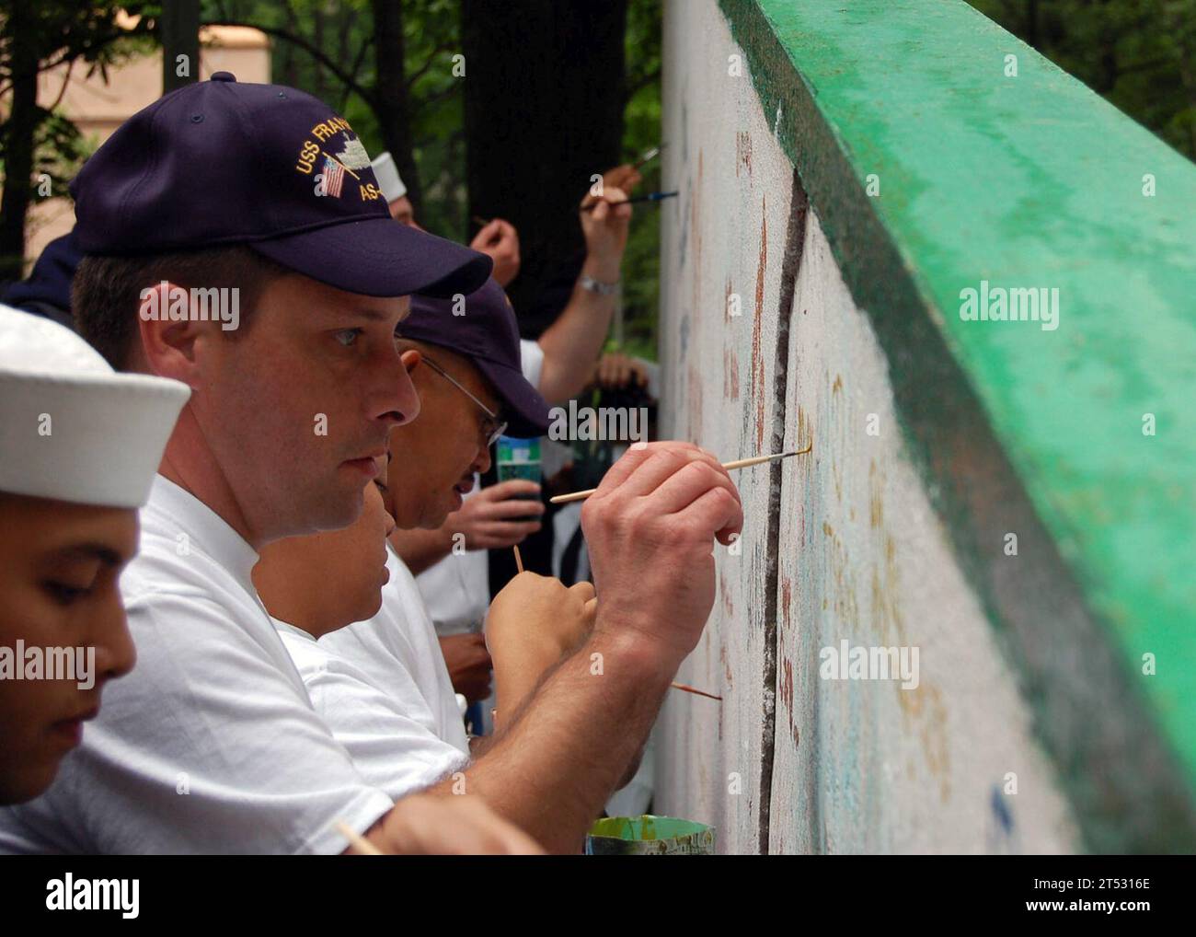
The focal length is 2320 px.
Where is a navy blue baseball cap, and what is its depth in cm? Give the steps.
Position in the image: (261, 190)
Edges: (96, 151), (490, 262)
Span in pixels = √((490 - 96)² + (262 - 151)²) = 409 px
Physical span ≈ 25.1 cm
Depth = focal length × physical span / span in pixels = 2320 × 25.1 / 409 = 142.4 cm
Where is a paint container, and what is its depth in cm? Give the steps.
Position in the image: (649, 837)
Edges: (586, 837), (713, 838)
Span in pixels = √((713 - 586)² + (838 - 837)²) = 127 px
Physical span ≈ 9.3 cm
Depth = focal length × physical span / span in pixels = 2320 × 9.3 / 127 = 169.9 cm
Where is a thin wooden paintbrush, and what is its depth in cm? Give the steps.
Position in the image: (725, 465)
Edges: (550, 501), (813, 445)
Span in pixels = √((813 - 550)² + (501 - 445)²) = 269 px
Physical span ≈ 17.2 cm
Depth = focal length × physical span / span in pixels = 2320 × 17.2 / 269 = 148.3 cm
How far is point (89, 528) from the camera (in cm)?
114.1
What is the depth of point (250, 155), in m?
1.41
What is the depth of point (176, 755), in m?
1.24
